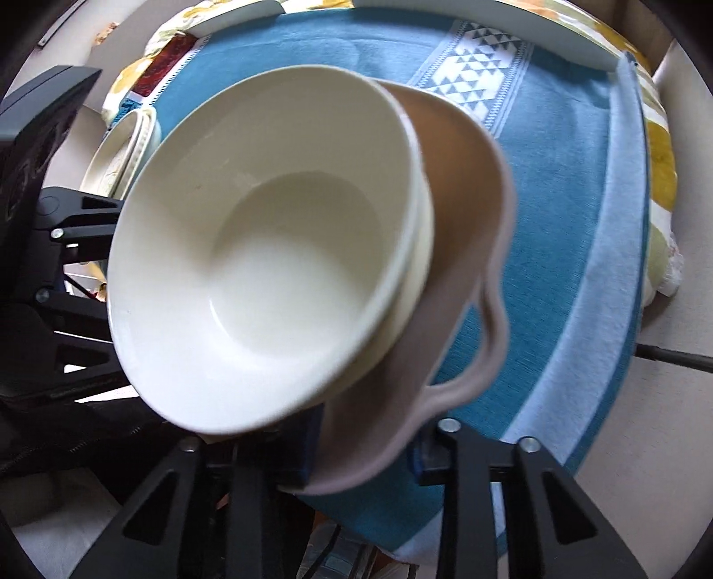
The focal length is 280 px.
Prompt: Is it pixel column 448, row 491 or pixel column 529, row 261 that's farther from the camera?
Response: Pixel column 529, row 261.

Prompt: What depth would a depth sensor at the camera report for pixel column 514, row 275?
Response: Roughly 11.6cm.

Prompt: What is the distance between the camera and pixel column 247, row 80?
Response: 7.3cm from the camera.

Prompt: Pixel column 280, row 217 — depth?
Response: Maybe 11.0cm.

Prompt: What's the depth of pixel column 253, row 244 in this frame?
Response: About 11.1cm.

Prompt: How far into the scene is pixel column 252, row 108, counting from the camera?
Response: 8.4cm.

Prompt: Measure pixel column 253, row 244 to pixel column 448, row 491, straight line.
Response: My estimate is 11.5cm.

